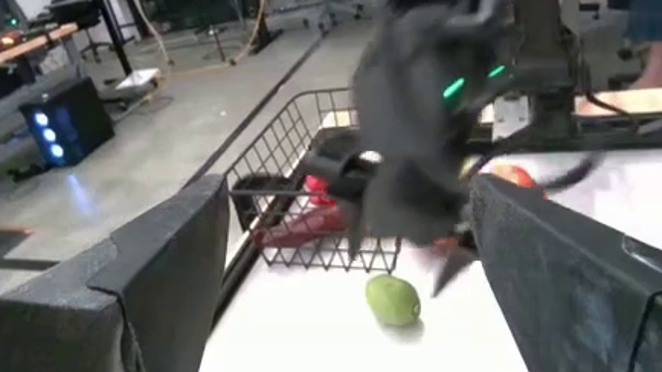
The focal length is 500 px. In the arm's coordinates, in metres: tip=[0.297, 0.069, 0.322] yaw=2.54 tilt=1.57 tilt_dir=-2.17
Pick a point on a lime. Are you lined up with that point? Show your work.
Lime: pixel (392, 293)
Where the gripper would land, going straight down: below the image
Offset right in the image ~ 0.014 m
Offset up in the image ~ 0.289 m
Image right, in the arm's axes = (cos(yaw), sin(yaw)) = (cos(2.54), sin(2.54)) = (-0.824, 0.566)
Image up, in the arm's axes = (-sin(yaw), cos(yaw)) = (-0.566, -0.824)
Move = offset right * image right + offset up * image up = 0.014 * (-0.824, 0.566) + 0.289 * (-0.566, -0.824) = (-0.175, -0.230) m
Target = tip + move = (0.297, 0.069) + (-0.175, -0.230) = (0.122, -0.161) m
Length of the move = sqrt((-0.175)**2 + (-0.230)**2) = 0.289 m
Lined up (within 0.02 m)? 0.289 >= 0.02, so no
